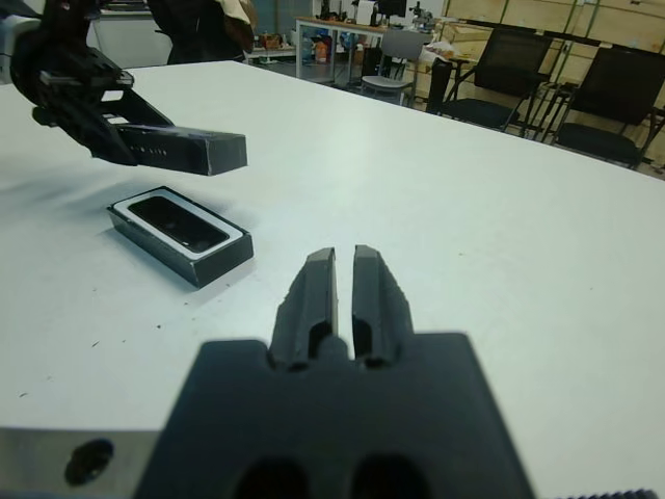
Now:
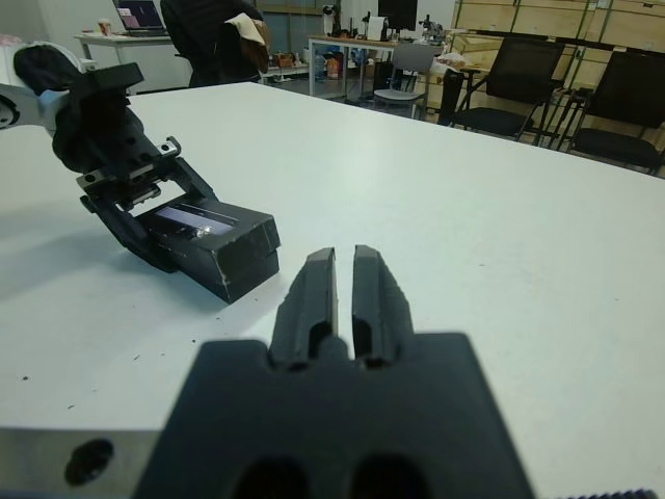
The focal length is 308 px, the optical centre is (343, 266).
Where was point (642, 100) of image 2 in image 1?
[625, 97]
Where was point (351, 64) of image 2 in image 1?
[340, 49]
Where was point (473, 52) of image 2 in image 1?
[462, 42]
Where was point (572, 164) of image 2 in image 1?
[556, 158]
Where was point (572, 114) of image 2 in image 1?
[556, 109]
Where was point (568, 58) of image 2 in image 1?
[555, 52]
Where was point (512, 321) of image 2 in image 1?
[491, 310]
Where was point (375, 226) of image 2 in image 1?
[357, 211]
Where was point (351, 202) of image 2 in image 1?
[333, 187]
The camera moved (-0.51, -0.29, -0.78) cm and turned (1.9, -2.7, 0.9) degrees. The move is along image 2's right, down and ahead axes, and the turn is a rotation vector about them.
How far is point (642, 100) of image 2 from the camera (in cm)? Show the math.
Match in image 1: (625, 97)
Lens distortion: too large to triangulate
Depth ≈ 168.7 cm
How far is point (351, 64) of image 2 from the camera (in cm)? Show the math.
Match in image 1: (340, 49)
Lens distortion: small
Without the rotation = (340, 49) rotated by (-1.9, 2.7, -0.9) degrees = (351, 64)
Disparity in x = 351 - 351 = 0 px, too small to triangulate
Depth ≈ 383.0 cm
